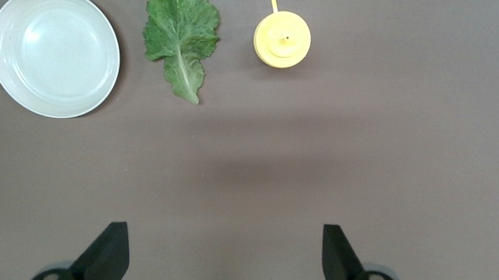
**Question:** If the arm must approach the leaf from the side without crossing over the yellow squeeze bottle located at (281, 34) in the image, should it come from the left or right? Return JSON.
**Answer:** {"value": "left"}

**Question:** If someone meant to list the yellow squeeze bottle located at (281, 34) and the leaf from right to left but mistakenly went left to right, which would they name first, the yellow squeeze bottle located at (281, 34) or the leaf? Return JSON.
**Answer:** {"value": "the leaf"}

